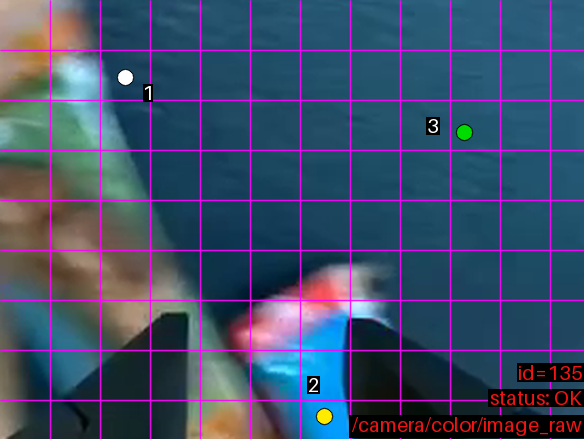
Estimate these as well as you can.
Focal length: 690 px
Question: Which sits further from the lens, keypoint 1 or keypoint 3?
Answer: Keypoint 3 lies farther out.

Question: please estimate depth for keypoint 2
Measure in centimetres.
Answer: Somewhere near 15.5 centimeters.

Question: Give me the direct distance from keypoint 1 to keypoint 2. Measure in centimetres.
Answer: It comes to 8.7 centimeters.

